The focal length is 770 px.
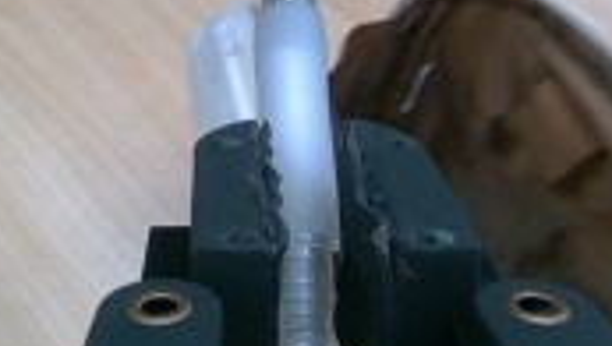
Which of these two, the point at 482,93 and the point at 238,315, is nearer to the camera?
the point at 238,315

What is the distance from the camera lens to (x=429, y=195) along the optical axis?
0.087m

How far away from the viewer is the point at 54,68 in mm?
339

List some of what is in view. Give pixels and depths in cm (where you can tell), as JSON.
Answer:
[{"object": "pen", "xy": [295, 93]}, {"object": "pencil case", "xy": [567, 195], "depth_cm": 21.9}]

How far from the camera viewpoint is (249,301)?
0.254 feet

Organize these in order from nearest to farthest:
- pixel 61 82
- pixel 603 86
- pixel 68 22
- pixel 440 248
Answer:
1. pixel 440 248
2. pixel 603 86
3. pixel 61 82
4. pixel 68 22

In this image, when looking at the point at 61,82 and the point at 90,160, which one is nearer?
the point at 90,160

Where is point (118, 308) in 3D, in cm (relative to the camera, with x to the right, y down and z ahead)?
(-1.7, 1.3, 7.0)

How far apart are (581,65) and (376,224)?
14.6cm

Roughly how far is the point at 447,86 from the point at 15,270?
167 millimetres

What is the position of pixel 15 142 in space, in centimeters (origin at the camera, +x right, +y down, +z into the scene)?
(-12.1, -1.2, 31.0)

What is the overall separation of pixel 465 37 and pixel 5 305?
183mm

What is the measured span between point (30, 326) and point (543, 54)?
7.36 inches

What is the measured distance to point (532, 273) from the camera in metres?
0.237

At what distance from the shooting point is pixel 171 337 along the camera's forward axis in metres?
0.067

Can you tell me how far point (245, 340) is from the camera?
78 millimetres

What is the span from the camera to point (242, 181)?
88mm

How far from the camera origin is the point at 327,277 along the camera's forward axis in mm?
97
